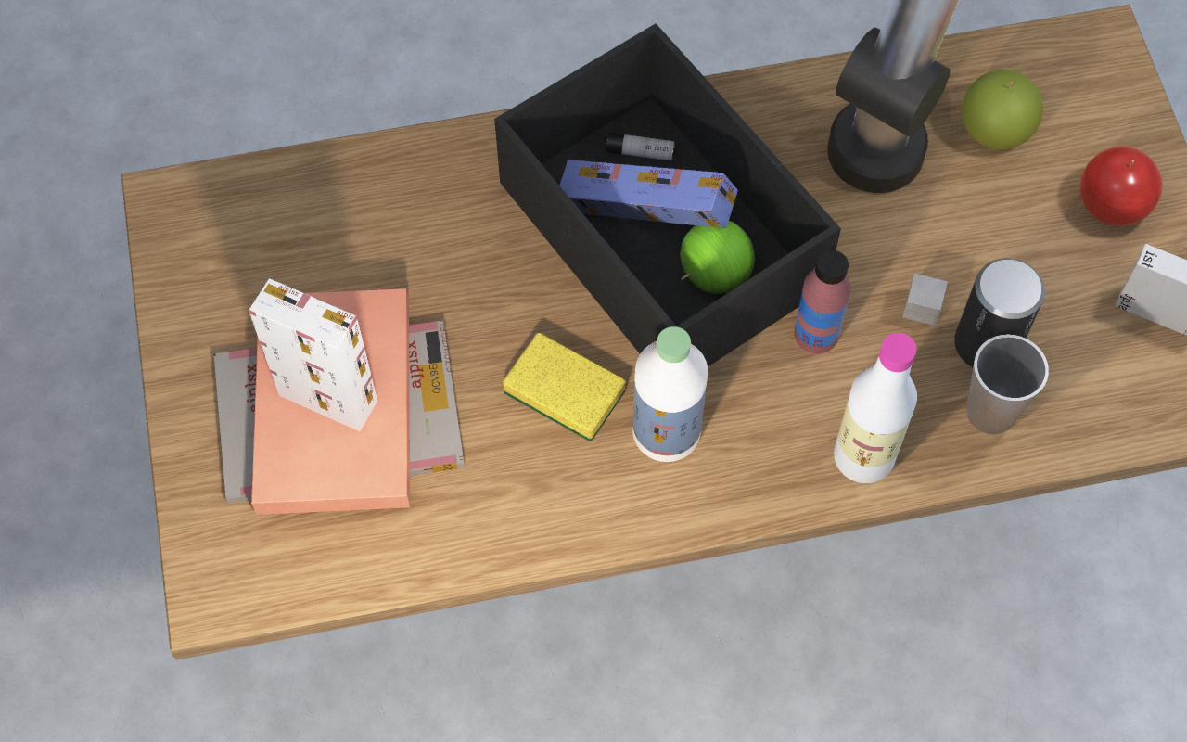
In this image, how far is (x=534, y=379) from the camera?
1811 mm

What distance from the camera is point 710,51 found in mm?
2918

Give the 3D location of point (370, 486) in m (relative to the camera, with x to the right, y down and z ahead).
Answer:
(-0.211, 0.109, 1.742)

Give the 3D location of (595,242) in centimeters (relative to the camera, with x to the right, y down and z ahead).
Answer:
(0.2, -12.4, 177.4)

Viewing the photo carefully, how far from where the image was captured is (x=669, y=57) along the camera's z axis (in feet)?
6.184

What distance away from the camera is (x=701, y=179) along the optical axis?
1807 mm

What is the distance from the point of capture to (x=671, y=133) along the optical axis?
6.446 feet

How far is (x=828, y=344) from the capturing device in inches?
72.33

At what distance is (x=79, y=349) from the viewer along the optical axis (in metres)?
2.686

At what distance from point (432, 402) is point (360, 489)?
12.5 centimetres

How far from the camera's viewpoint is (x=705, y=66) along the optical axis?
2905mm

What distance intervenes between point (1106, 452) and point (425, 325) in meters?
0.685

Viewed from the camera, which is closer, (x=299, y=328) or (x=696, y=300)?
(x=299, y=328)

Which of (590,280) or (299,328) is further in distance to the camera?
(590,280)

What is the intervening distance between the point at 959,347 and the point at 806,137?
11.57 inches

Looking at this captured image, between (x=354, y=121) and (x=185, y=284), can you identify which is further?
(x=354, y=121)

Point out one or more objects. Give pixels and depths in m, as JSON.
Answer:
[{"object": "can", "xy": [999, 305], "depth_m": 1.737}, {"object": "box", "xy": [650, 193], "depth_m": 1.828}]

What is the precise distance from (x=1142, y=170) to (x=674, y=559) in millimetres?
619
